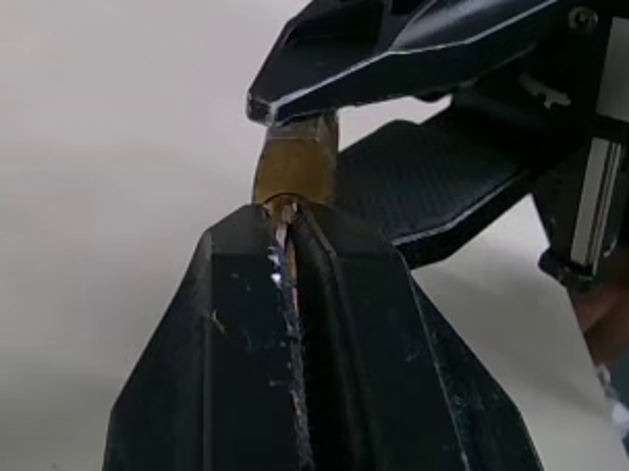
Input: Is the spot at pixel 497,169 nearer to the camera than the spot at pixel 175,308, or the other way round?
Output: The spot at pixel 175,308
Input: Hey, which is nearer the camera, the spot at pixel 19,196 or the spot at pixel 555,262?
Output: The spot at pixel 555,262
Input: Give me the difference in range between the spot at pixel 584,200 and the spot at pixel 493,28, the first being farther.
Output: Around 0.046 metres
